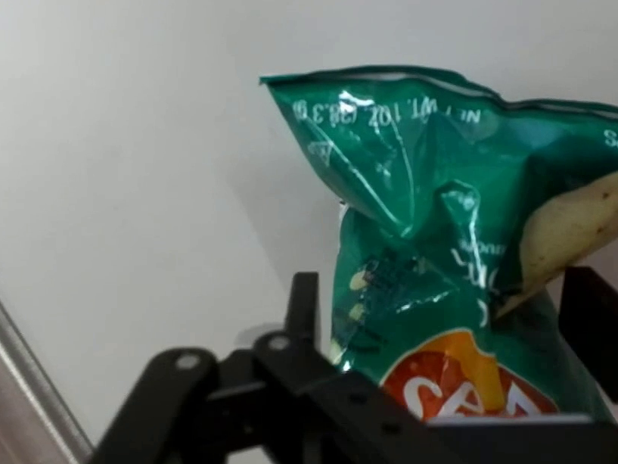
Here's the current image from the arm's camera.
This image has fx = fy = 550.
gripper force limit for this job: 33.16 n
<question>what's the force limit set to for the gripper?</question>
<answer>33.16 n</answer>
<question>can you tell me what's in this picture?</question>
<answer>a shiny green snack bag lies upside down on a pale surface, with black gripper parts in front of it and a tan object overlapping its right side.</answer>
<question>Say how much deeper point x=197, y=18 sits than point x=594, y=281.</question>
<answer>48 mm</answer>
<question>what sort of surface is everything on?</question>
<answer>a plain, pale grey-white surface</answer>
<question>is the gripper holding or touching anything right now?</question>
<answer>it looks like its black fingers are around the green bag, though it's hard to tell if they've got a firm grip.</answer>
